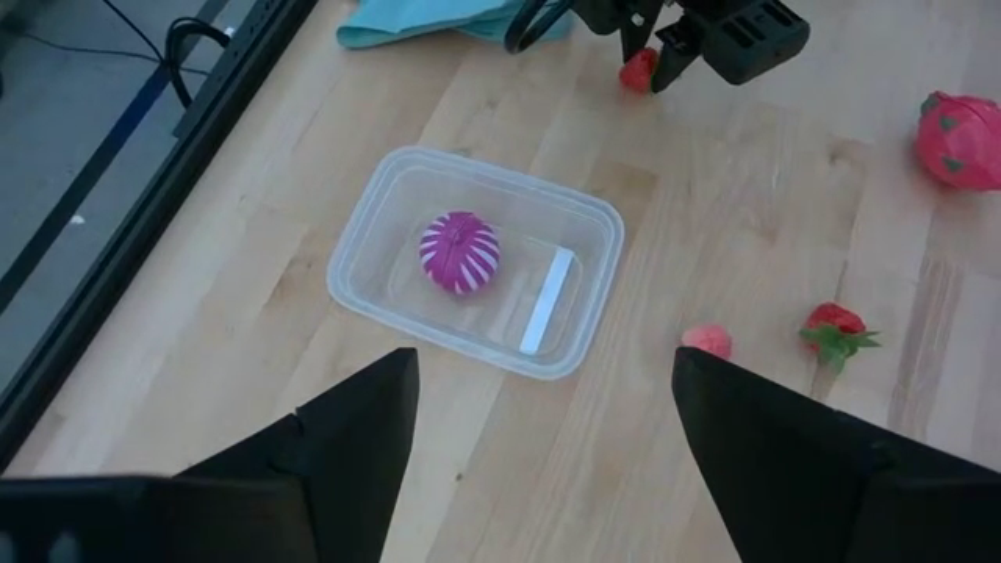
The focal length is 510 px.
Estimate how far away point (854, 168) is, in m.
0.37
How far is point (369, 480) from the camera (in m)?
0.08
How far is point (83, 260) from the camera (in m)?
1.43
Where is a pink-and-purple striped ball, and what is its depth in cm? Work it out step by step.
Position in the image: (460, 249)
Opposite edges: (431, 224), (488, 281)
Size in pixels = √((488 - 431)² + (281 - 224)²) = 81 px
Actual size ≈ 5.5 cm
Distance from the camera = focal length · actual size / size in pixels = 510 · 5.5 / 81 = 34.6 cm
